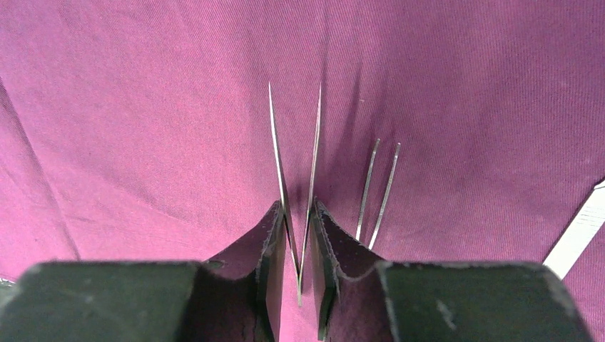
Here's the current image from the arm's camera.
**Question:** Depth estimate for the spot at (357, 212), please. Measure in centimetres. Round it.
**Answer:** The spot at (357, 212) sits about 15 cm away.

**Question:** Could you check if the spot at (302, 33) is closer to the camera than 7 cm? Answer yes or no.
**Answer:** no

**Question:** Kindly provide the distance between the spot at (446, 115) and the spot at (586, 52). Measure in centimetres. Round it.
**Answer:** The distance is about 4 cm.

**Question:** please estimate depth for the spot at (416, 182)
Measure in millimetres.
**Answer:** Looks like 130 mm.

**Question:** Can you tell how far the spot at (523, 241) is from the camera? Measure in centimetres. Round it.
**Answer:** Approximately 13 cm.

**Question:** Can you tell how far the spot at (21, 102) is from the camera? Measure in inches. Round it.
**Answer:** About 7 in.

